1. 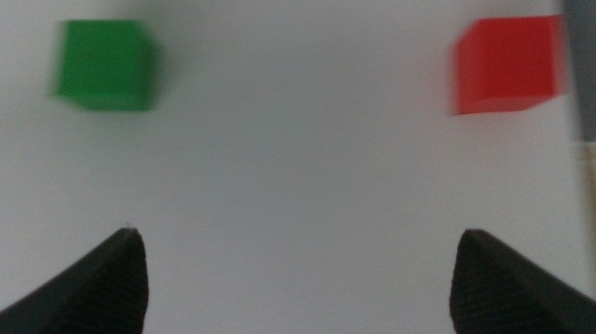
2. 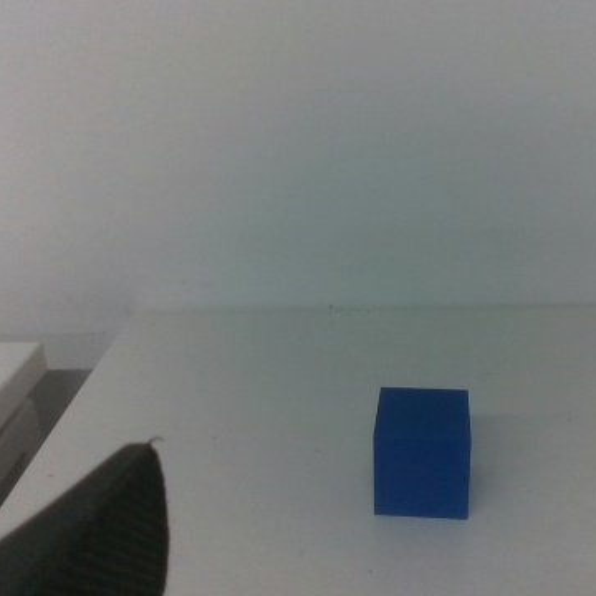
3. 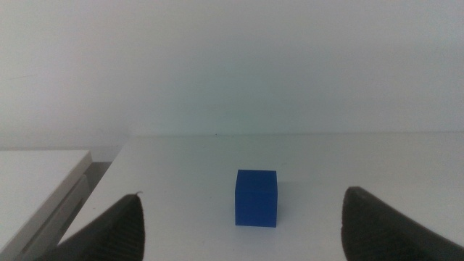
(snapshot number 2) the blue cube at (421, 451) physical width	50 mm
